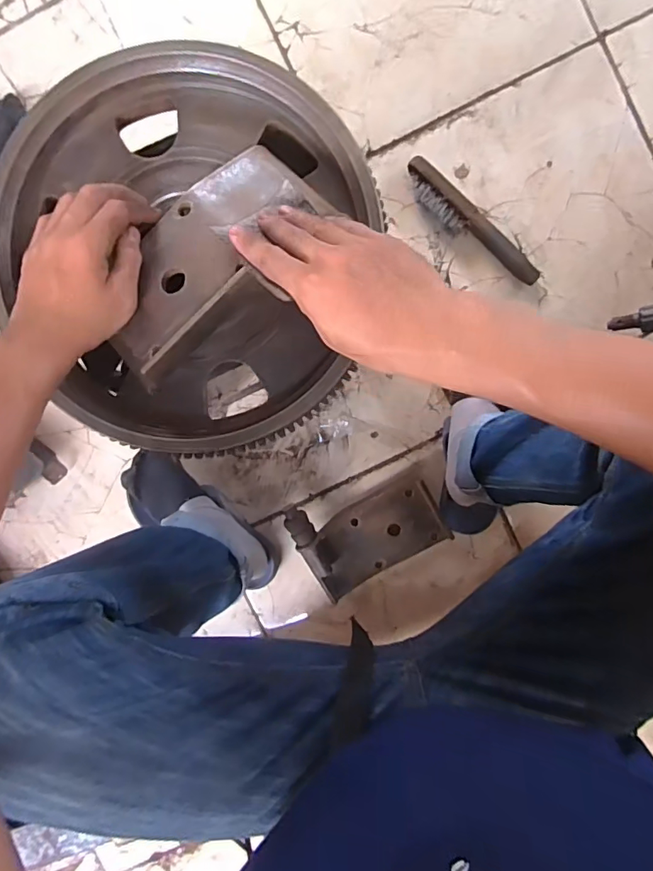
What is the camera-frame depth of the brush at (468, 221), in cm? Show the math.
Edge pixels: (407, 165), (534, 284)
Real size parallel to the image plane ~ 24.6 cm
Size in the image = sqrt((534 - 407)**2 + (284 - 165)**2) = 174 px
Focal length ~ 490 px
Distance = focal length * real size / size in the image = 490 * 24.6 / 174 = 69.3 cm
